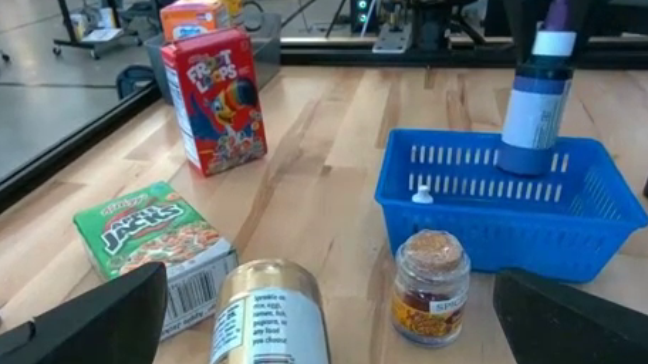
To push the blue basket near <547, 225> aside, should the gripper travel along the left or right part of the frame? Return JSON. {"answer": "right"}
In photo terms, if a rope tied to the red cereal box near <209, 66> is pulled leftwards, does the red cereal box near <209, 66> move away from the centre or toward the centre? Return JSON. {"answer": "away from the centre"}
